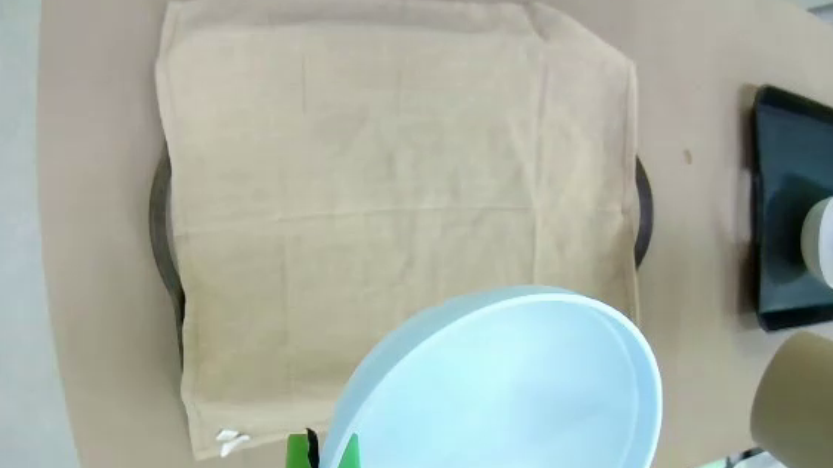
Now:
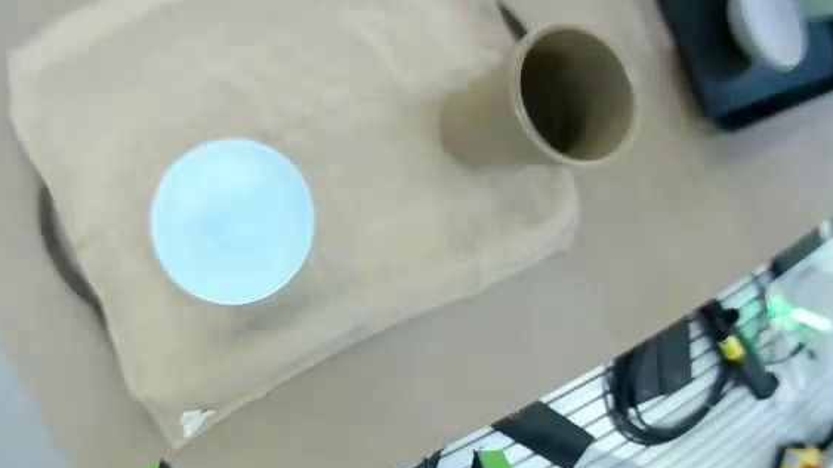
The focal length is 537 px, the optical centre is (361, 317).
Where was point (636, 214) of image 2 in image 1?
[669, 378]
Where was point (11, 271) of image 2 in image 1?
[87, 225]
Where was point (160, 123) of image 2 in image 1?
[303, 145]
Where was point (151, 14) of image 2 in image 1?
[333, 33]
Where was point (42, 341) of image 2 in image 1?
[94, 307]
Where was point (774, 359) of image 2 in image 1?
out of view
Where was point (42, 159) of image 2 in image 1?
[169, 127]
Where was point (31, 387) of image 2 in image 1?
[63, 348]
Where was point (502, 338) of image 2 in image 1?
hidden
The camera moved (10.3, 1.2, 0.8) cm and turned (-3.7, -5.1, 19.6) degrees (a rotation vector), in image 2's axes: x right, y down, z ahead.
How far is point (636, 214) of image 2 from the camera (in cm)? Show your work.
In image 1: (669, 378)
Lens distortion: too large to triangulate
Estimated depth ≈ 46.6 cm
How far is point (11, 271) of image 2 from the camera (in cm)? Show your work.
In image 1: (87, 225)
Lens distortion: too large to triangulate
Estimated depth ≈ 39.8 cm
